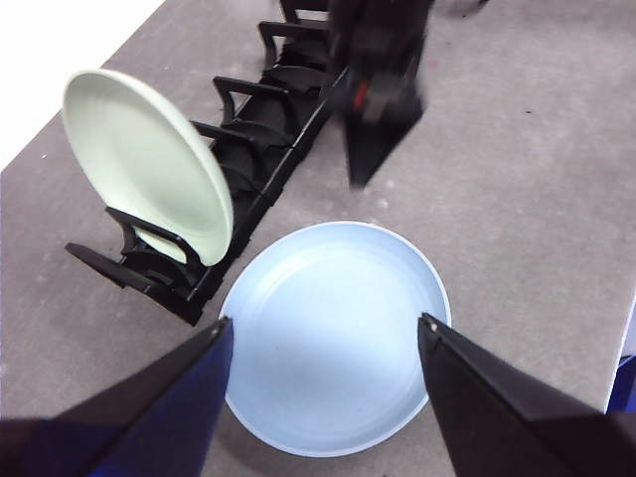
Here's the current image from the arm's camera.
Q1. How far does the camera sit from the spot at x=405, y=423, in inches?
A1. 13.4

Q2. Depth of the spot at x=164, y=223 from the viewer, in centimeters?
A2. 46.4

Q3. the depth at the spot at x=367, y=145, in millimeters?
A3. 302

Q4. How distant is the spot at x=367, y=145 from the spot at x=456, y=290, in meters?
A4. 0.156

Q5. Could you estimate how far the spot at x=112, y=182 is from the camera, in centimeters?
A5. 46.3

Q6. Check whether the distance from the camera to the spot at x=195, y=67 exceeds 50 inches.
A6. nope

